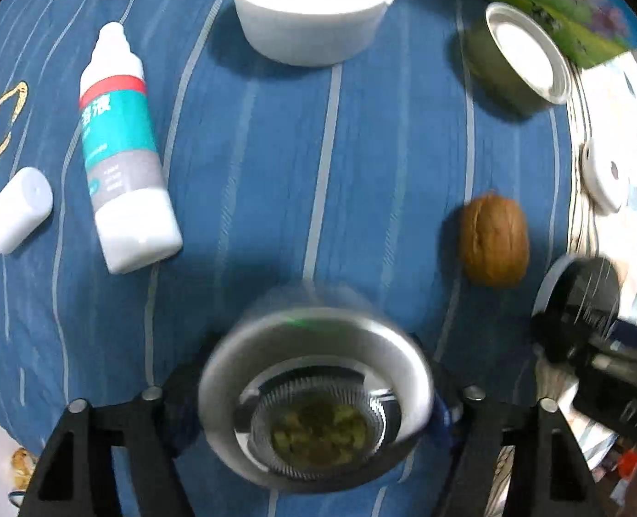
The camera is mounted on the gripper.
Question: how far away is the spot at column 313, row 84 from the camera in this shot
(Unit: centimeters) Digits only.
Answer: 9.5

Question: Between the spot at column 316, row 385 and the spot at column 406, row 44, how far is it (centimeters)? Digits only.
Answer: 13.7

Question: If I'm looking through this camera, how far away is the spot at column 406, row 44 (centimeters)? Digits only.
Answer: 9.5

Question: I'd like the distance from the camera to the spot at column 316, row 385. (Unit: centimeters) Digits only.
Answer: 6.7

Question: Is the spot at column 500, row 379 less than 5.1 cm out from the lens?
Answer: No.

